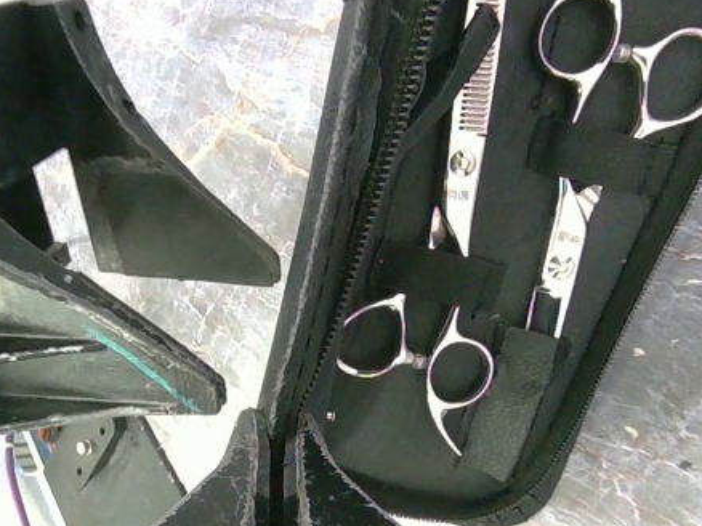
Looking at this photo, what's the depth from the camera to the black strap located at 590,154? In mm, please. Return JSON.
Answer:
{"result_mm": 188}
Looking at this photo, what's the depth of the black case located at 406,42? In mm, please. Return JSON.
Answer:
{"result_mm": 108}
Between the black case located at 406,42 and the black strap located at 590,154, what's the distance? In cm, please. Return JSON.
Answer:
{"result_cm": 10.7}
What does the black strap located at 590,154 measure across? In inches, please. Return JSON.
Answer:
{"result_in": 0.6}
